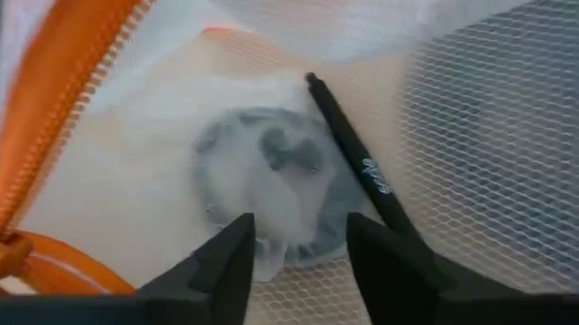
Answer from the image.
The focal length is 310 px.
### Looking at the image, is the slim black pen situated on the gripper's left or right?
right

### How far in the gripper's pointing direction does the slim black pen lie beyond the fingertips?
around 34 millimeters

